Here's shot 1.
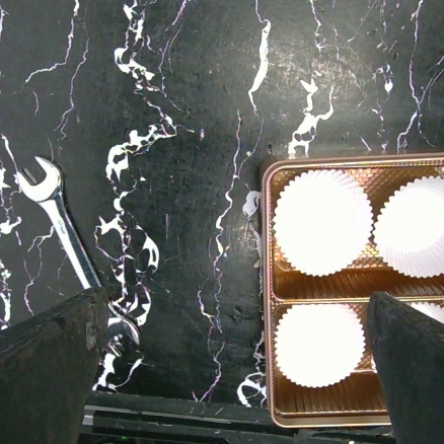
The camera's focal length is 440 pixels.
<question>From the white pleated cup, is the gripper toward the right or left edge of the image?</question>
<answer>left</answer>
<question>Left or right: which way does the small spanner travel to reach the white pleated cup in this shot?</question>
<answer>right</answer>
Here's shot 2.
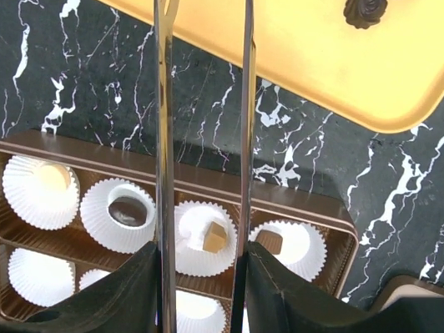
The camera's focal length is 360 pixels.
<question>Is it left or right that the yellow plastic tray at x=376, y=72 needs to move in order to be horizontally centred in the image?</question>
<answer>left</answer>
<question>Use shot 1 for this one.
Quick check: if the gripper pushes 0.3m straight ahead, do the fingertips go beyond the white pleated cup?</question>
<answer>Yes</answer>
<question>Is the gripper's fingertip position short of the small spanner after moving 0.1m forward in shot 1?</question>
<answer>Yes</answer>
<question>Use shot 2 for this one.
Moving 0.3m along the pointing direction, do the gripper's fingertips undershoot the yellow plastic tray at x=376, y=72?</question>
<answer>No</answer>
